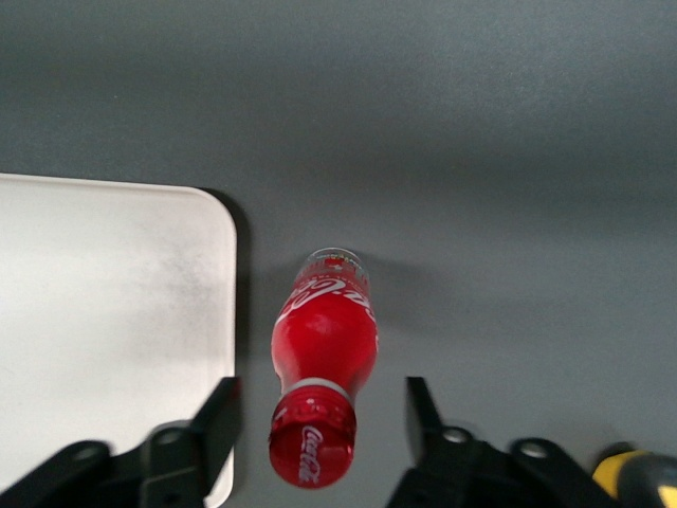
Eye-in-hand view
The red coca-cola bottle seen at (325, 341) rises 185 mm from the table.
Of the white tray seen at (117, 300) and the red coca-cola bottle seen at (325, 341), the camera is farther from the white tray.
